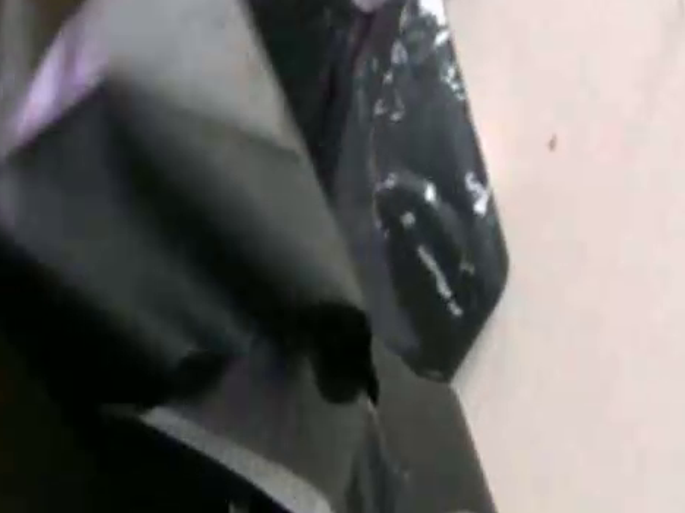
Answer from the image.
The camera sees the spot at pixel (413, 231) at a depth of 452 millimetres.
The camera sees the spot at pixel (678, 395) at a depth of 448 millimetres.
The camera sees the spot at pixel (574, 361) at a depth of 462 millimetres.
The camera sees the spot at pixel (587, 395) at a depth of 463 millimetres.
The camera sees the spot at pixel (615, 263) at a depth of 448 millimetres.
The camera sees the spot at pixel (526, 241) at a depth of 460 millimetres.
